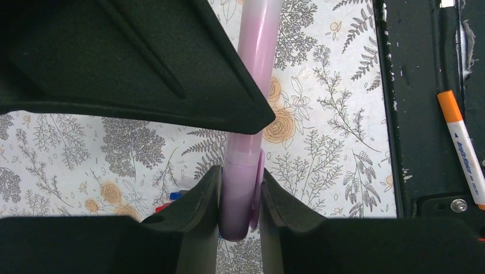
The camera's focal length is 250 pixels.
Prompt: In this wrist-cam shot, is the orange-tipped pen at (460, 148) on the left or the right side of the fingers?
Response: Right.

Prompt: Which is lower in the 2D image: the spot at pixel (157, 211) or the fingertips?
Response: The spot at pixel (157, 211).

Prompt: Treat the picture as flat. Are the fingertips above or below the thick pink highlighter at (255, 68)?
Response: Below.

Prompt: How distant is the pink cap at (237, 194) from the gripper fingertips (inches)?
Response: 1.7 inches.

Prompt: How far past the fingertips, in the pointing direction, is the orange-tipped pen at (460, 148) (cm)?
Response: 6.5 centimetres.

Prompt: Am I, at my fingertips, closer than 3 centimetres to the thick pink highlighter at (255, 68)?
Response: No.

